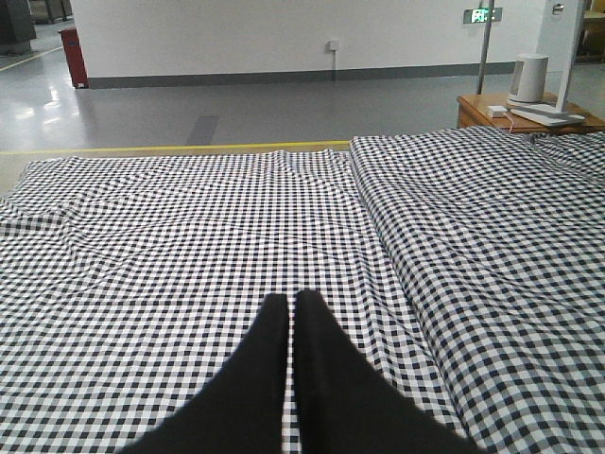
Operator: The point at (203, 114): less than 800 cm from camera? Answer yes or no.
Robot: yes
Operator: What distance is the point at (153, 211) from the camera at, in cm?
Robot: ~118 cm
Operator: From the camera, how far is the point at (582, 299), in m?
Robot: ~0.69 m
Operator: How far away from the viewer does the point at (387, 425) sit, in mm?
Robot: ~64 mm
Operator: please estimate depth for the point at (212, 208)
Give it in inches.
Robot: ~47 in
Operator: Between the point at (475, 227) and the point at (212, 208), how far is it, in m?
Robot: ~0.62 m
